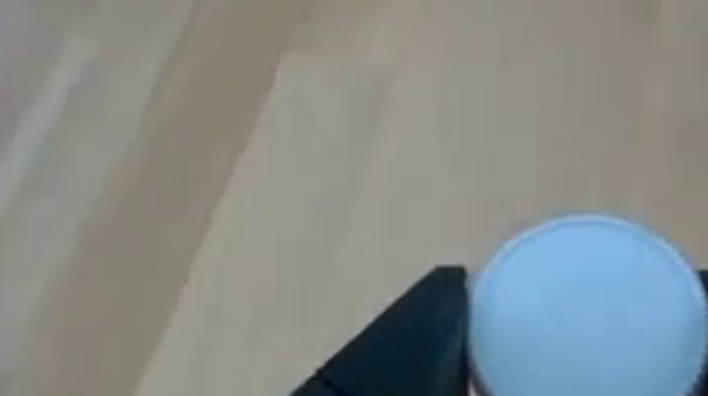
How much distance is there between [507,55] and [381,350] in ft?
0.882

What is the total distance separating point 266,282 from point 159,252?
4.2 cm

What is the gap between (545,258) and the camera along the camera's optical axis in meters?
0.099

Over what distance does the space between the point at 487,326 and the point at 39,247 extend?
0.273m

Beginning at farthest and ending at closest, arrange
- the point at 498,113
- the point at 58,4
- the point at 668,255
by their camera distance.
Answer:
the point at 58,4, the point at 498,113, the point at 668,255

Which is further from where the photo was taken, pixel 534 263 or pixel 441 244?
pixel 441 244

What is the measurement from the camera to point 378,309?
29.6cm

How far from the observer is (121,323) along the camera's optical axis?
0.316 metres

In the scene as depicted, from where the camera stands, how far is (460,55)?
1.121 feet

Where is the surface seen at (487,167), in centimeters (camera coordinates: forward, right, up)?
(31.4, 4.9, 1.1)

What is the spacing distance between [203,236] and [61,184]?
6.4 cm

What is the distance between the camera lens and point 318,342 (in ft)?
0.971

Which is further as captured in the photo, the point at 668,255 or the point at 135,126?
the point at 135,126

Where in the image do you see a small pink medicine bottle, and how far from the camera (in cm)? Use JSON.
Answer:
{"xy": [583, 342], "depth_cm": 9.3}

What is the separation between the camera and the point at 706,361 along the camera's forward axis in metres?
0.093

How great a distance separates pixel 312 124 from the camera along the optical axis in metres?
0.341

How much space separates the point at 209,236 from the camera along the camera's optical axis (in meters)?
0.326

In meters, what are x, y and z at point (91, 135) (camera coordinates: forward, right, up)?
(0.361, -0.099, 0.025)
